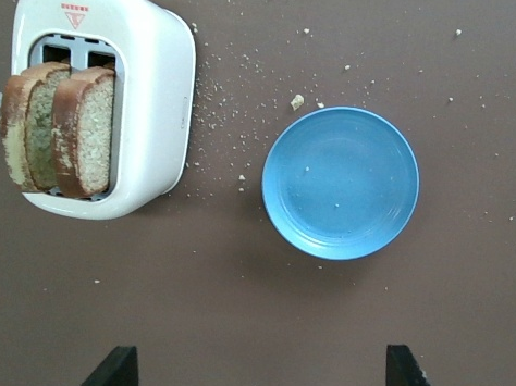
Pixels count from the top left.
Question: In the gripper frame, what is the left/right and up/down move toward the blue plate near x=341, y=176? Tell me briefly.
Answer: Move 7.6 cm right and 5.2 cm up.

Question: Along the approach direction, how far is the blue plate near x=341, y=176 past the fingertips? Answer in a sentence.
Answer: Depth-wise, along the approach, the blue plate near x=341, y=176 lies in front of the fingers by 39.0 cm.

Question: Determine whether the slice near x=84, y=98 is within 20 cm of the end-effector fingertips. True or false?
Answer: false

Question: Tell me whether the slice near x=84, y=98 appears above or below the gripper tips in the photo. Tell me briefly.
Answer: In the photo, the slice near x=84, y=98 is above the gripper tips.

